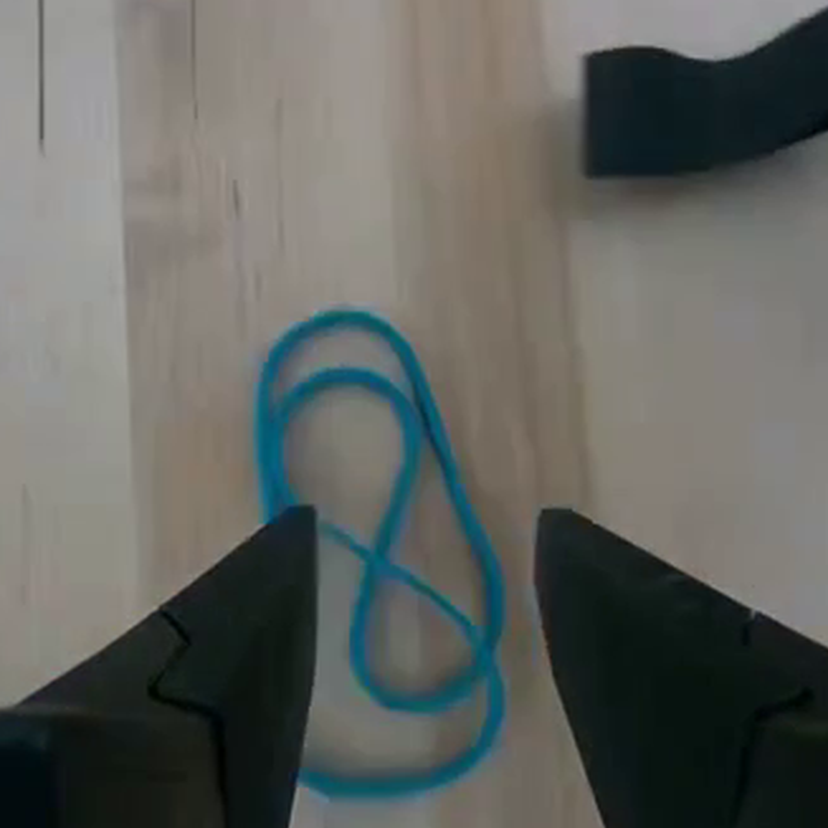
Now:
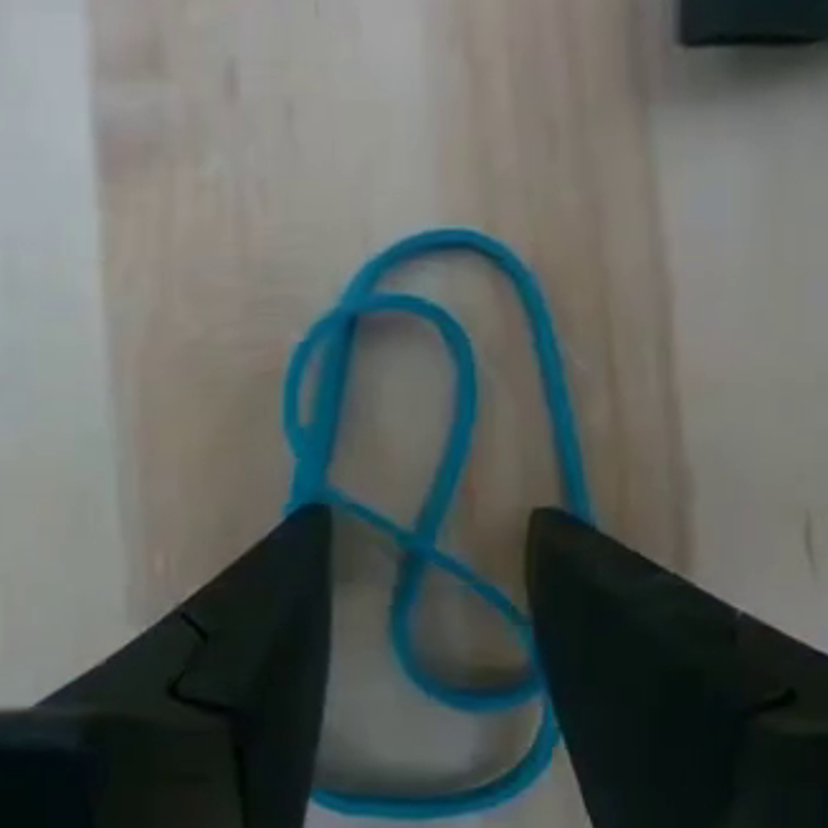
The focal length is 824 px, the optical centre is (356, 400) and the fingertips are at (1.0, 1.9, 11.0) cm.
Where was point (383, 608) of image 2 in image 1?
[345, 616]
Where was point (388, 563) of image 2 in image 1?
[350, 576]
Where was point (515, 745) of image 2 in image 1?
[459, 737]
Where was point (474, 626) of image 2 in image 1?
[425, 632]
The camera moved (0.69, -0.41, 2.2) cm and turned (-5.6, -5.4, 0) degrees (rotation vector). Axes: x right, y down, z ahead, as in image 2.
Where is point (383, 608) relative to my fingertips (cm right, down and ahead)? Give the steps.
In image 1: (345, 616)
Lens distortion: small
With the camera's turn undone = (345, 616) rotated by (5.6, 5.4, 0) degrees = (422, 532)
Disparity in y = 532 - 608 = -76 px
Pixels from centre = 532 - 400 = 132 px
Depth = (focal length * move down - pixels from centre * move ahead) / disparity = (824 * (-0.41) - 132 * 2.2) / (-76) = (-337.84 - 290.4) / (-76) = -628.24 / (-76) = 8.3 cm
Right of the camera = (x - centre x) * depth / focal length = (383 - 356) * 8.3 / 824 = 0.3 cm
Down from the camera = (y - centre y) * depth / focal length = (608 - 400) * 8.3 / 824 = 2.1 cm
Offset = (right, down, depth) - fingertips = (0.3, 2.1, 8.3) - (1.0, 1.9, 11.0) = (-0.7, 0.2, -2.7) cm
Is that point where the fingertips would close? maybe
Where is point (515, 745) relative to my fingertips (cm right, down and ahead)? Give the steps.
In image 1: (459, 737)
Lens distortion: small
With the camera's turn undone = (459, 737) rotated by (5.6, 5.4, 0) degrees = (534, 651)
Disparity in y = 651 - 745 = -94 px
Pixels from centre = 651 - 400 = 251 px
Depth = (focal length * move down - pixels from centre * move ahead) / disparity = (824 * (-0.41) - 251 * 2.2) / (-94) = (-337.84 - 552.2) / (-94) = -890.04 / (-94) = 9.5 cm
Right of the camera = (x - centre x) * depth / focal length = (515 - 356) * 9.5 / 824 = 1.8 cm
Down from the camera = (y - centre y) * depth / focal length = (745 - 400) * 9.5 / 824 = 4.0 cm
Offset = (right, down, depth) - fingertips = (1.8, 4.0, 9.5) - (1.0, 1.9, 11.0) = (0.8, 2.1, -1.5) cm
Is that point where the fingertips would close? maybe
